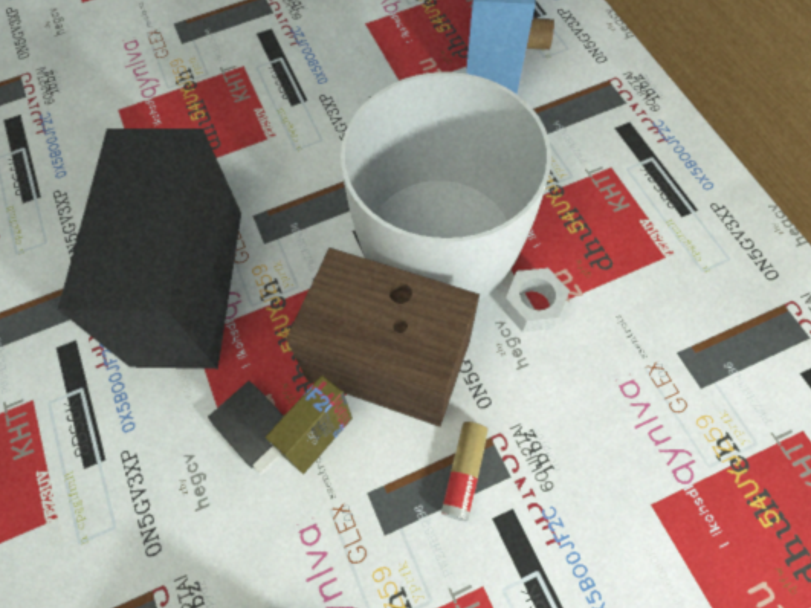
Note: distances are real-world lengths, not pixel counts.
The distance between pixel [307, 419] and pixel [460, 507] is 91 mm.
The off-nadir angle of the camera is 25°.
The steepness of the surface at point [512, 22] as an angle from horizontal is 90°.
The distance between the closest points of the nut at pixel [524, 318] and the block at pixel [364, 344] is 28 mm.
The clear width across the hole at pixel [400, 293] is 12 mm.
